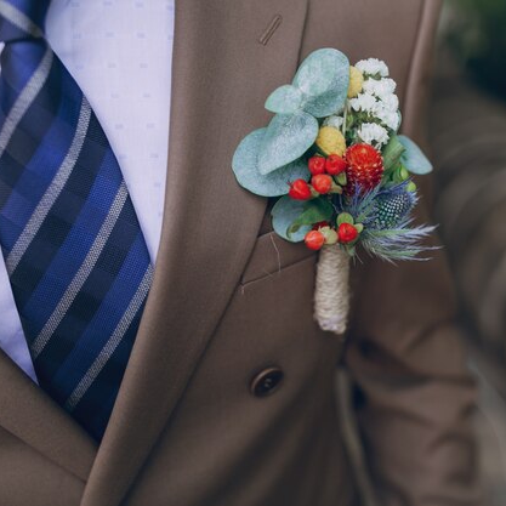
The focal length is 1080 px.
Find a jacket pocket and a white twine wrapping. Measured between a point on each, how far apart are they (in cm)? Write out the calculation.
Jacket pocket: at (273, 257), depth ≈ 51.6 cm
White twine wrapping: at (331, 290), depth ≈ 52.6 cm
Difference across the image ≈ 3.2 cm
Depth difference = 52.6 − 51.6 = 1.0 cm
Distance = √(difference across the image² + depth difference²) = √(3.2² + 1.0²) = 3.4 cm
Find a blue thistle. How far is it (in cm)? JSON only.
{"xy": [387, 221], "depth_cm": 49.7}
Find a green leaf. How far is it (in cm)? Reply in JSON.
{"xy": [253, 172], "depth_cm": 49.7}
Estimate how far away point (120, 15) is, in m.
0.513
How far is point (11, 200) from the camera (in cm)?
49.5
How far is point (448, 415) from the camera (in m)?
0.627
